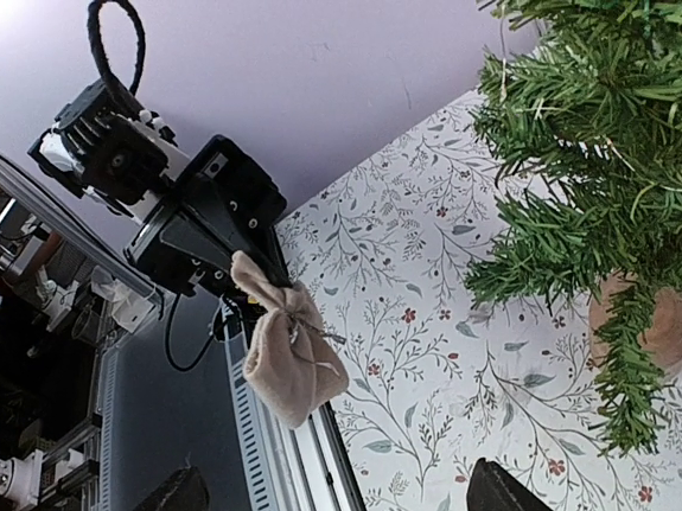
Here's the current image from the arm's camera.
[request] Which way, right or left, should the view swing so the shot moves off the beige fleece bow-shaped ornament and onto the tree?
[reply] Right
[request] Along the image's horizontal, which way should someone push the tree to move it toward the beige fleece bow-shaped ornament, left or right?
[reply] Left
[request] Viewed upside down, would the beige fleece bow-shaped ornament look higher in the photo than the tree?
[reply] Yes
